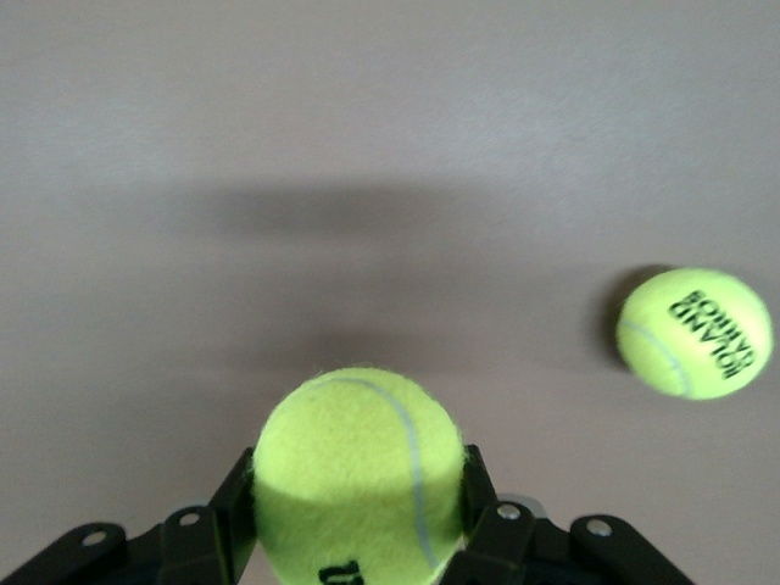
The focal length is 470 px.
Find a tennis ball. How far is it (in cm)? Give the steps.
Pixel: (358, 457)
Endpoints: (254, 476), (461, 476)
Apparent size = 461 - 254 = 207 px
Actual size: about 6.0 cm
Distance from the camera = focal length * actual size / apparent size = 470 * 6.0 / 207 = 13.6 cm
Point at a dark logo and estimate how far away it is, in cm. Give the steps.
Pixel: (697, 311)
Endpoints: (685, 297), (744, 367)
Apparent size = sqrt((744 - 685)^2 + (367 - 297)^2) = 92 px
Actual size: about 4.1 cm
Distance from the camera = focal length * actual size / apparent size = 470 * 4.1 / 92 = 20.9 cm
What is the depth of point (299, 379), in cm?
31.2
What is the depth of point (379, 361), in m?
0.303
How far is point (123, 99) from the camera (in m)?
0.281
